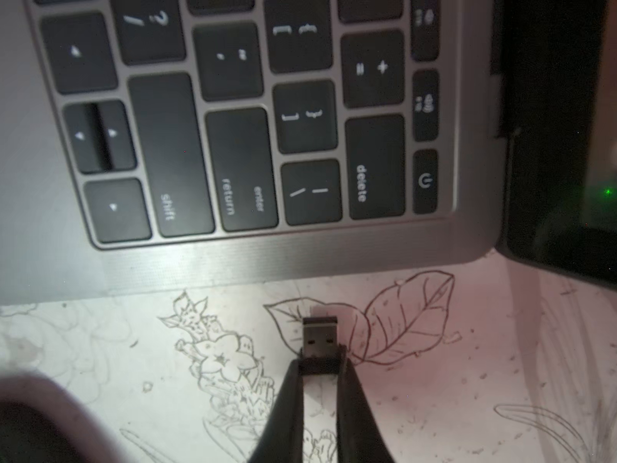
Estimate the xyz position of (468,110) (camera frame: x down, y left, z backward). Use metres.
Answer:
(-0.031, -0.044, -0.068)

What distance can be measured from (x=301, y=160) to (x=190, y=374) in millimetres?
84

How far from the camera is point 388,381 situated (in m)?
0.098

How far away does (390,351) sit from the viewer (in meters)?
0.095

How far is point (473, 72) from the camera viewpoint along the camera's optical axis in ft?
0.216

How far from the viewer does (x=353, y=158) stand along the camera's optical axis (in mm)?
72

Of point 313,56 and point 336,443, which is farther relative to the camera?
point 336,443

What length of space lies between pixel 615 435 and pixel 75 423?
21.5 centimetres

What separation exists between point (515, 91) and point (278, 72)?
0.063m

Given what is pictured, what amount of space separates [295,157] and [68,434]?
0.134 metres

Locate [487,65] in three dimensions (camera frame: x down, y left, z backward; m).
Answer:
(-0.041, -0.047, -0.065)

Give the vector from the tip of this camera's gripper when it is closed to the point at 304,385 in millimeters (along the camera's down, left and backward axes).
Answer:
(5, 6, -3)

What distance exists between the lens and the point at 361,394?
0.251ft

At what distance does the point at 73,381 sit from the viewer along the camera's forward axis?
0.332 feet

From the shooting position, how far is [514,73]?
0.066 metres

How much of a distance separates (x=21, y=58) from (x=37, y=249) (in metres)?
0.049

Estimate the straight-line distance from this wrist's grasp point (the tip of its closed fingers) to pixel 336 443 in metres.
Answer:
0.032

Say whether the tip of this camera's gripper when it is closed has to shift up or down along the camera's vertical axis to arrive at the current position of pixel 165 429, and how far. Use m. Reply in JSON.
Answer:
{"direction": "down", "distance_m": 0.023}

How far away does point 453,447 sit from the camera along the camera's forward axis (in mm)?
104

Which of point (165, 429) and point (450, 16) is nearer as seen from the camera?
point (450, 16)

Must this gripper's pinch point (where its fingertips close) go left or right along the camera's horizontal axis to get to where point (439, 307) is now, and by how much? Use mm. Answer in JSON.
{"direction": "right", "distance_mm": 42}

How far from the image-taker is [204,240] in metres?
0.080

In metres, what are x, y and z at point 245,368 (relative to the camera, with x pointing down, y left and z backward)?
(0.047, 0.023, -0.099)

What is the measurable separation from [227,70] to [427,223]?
0.068 m
